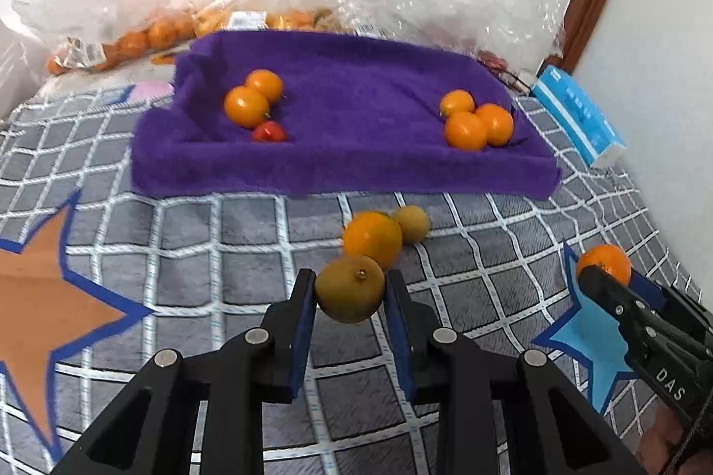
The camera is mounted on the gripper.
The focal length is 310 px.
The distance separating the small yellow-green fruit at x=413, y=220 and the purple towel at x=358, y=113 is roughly 0.129 m.
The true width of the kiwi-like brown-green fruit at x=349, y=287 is 0.025 m.
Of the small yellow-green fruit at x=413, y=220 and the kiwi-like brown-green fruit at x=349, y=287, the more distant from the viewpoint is the small yellow-green fruit.
